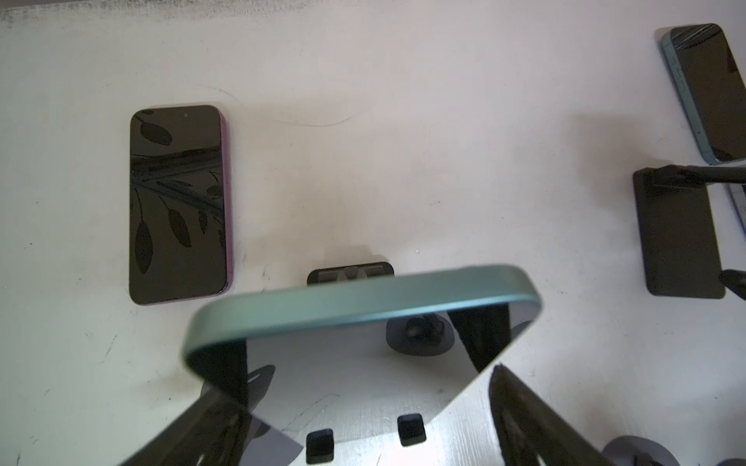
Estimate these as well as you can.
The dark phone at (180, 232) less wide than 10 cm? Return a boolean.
True

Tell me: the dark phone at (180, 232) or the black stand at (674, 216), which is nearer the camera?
The dark phone

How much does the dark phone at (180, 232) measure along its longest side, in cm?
14.7 cm

